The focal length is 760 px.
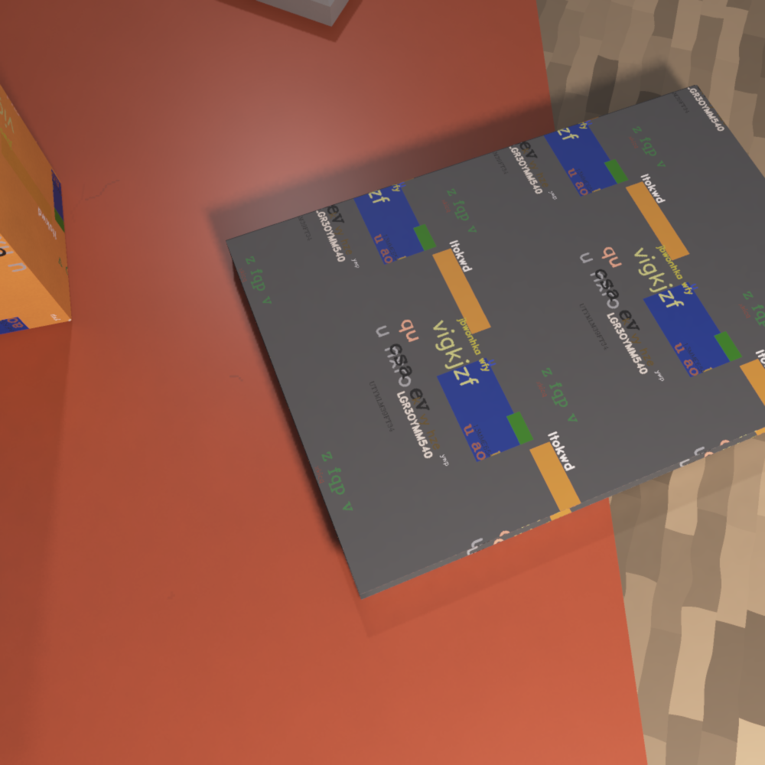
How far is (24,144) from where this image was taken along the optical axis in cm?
25.8

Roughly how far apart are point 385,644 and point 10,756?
0.112m

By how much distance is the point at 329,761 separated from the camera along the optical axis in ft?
0.709

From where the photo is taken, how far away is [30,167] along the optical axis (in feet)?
0.850

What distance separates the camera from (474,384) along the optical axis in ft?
0.808

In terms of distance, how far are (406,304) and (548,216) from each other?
63 millimetres

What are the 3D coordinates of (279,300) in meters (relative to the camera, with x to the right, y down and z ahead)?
(-0.035, -0.028, 0.258)

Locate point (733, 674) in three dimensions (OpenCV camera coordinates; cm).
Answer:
(10.5, 8.7, 22.6)

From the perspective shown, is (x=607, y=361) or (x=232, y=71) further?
(x=232, y=71)

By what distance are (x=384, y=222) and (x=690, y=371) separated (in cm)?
11.6

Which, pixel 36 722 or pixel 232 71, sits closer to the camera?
pixel 36 722

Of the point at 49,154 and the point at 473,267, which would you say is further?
the point at 49,154

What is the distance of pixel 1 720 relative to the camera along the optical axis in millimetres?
220

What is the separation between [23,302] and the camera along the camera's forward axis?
0.253m

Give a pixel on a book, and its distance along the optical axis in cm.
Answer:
[519, 331], 25.4 cm

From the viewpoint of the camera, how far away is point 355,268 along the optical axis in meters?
0.263

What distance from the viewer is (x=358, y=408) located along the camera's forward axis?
243 mm

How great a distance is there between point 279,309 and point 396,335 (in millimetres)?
41
